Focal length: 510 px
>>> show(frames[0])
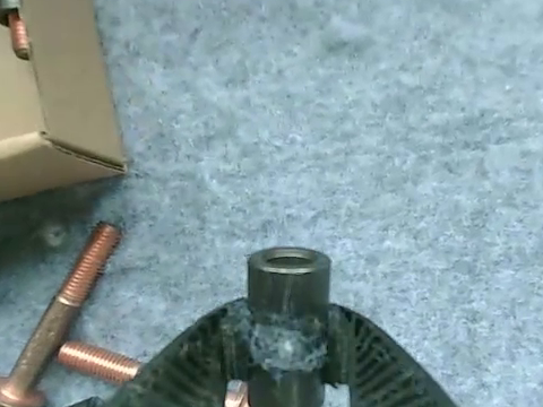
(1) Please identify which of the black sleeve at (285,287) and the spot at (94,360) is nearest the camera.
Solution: The black sleeve at (285,287).
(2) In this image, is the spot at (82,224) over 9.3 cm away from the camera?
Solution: Yes.
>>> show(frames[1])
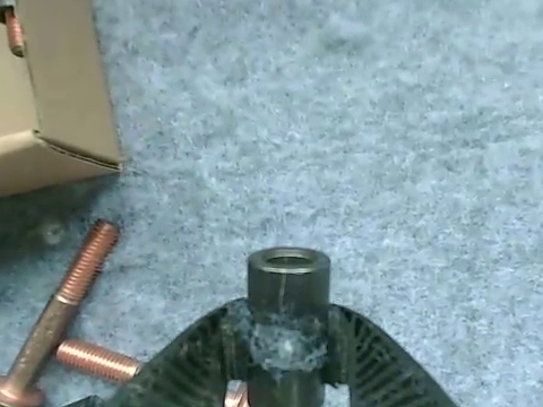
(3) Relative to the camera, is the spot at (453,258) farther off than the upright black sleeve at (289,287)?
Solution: Yes.
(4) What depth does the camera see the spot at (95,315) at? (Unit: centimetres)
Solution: 18.5 cm.
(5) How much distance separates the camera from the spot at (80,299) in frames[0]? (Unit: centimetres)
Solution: 18.1 cm.
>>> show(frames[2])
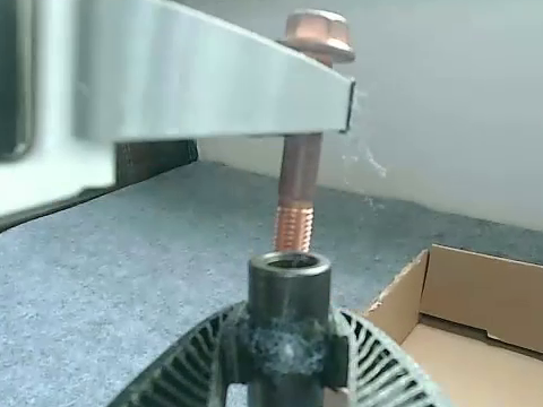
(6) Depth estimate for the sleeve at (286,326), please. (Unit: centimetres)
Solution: 10.5 cm.
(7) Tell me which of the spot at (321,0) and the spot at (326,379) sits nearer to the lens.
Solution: The spot at (326,379).
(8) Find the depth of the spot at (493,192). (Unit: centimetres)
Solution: 48.0 cm.
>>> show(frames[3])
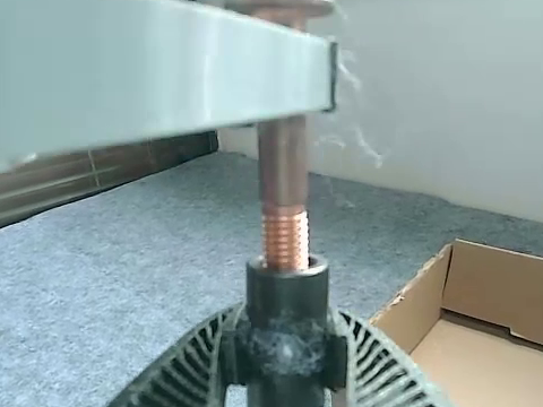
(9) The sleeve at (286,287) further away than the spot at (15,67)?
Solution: Yes.
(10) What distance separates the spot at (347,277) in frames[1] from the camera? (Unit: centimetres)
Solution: 17.4 cm.
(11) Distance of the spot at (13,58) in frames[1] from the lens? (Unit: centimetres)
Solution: 19.3 cm.
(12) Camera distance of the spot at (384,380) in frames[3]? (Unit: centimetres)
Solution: 9.5 cm.
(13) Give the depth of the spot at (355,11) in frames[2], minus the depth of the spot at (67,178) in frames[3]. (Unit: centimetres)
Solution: -15.6 cm.
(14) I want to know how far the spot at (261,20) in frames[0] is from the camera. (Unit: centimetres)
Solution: 18.4 cm.
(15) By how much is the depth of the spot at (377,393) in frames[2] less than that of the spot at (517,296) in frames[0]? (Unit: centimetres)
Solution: 7.5 cm.
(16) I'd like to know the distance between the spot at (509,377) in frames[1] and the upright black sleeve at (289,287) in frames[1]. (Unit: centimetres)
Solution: 10.7 cm.
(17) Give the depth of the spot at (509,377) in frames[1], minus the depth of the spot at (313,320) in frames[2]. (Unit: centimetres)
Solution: 5.9 cm.
